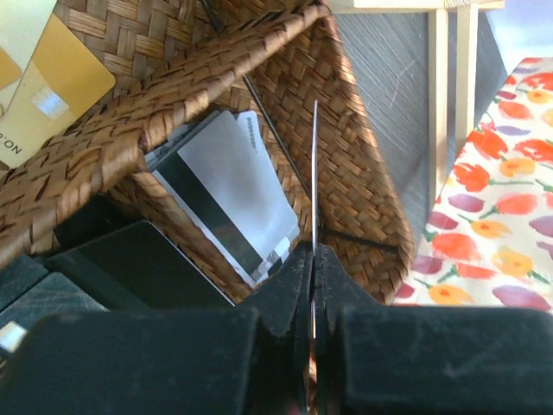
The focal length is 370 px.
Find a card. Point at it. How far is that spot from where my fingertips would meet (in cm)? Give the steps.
Where the fingertips would meet: pixel (311, 254), depth ≈ 14.9 cm
Card: pixel (66, 81), depth ≈ 14.6 cm
Forward = object depth − fingertip depth = 14.6 − 14.9 = -0.3 cm
Right of the fingertips ≈ -9.7 cm
Down from the fingertips ≈ -6.8 cm
Distance = √(forward² + right² + down²) = √((-0.3)² + (-9.7)² + (-6.8)²) = 11.8 cm
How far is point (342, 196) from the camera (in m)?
0.23
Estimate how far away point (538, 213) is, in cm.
27.1
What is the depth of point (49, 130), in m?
0.14
